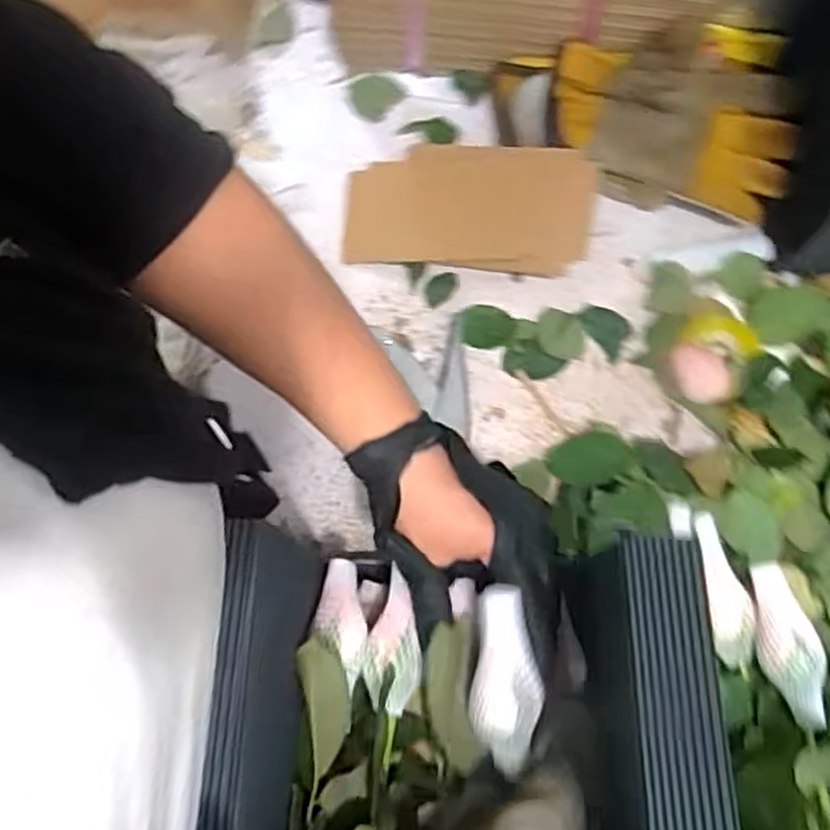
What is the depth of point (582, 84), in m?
0.53
